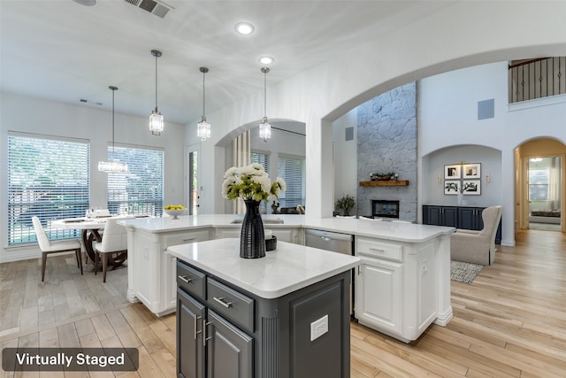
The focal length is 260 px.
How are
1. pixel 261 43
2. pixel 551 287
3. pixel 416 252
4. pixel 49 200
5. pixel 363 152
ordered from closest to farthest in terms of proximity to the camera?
pixel 416 252 → pixel 261 43 → pixel 551 287 → pixel 49 200 → pixel 363 152

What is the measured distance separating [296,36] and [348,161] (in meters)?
6.86

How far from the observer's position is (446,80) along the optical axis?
7078 mm

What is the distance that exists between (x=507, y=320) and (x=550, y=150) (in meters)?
8.24

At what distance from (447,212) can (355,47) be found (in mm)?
5886

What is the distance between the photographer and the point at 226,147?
5.73 meters

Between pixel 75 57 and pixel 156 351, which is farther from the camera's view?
pixel 75 57

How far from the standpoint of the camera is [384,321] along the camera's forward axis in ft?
7.73

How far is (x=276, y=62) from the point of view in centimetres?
342

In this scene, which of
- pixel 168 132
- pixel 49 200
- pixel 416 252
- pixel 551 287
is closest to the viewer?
pixel 416 252

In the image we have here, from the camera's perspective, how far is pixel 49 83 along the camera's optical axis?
13.8 feet

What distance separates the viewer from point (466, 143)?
266 inches

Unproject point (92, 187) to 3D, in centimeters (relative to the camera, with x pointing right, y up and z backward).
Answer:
(-402, 4, -552)

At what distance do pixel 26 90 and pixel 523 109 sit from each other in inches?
397

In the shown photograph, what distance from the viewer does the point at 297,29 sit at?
272cm

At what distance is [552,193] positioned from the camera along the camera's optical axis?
382 inches

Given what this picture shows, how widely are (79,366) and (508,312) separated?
4120 mm

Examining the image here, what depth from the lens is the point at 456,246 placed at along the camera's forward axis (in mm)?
4906

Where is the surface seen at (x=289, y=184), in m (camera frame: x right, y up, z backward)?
(0.21, 0.14, -8.40)

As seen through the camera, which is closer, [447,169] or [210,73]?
[210,73]

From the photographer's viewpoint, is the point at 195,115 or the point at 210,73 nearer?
the point at 210,73

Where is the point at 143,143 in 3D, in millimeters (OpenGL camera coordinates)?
(-3316, 1074, -6230)

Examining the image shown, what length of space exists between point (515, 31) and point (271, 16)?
204 centimetres
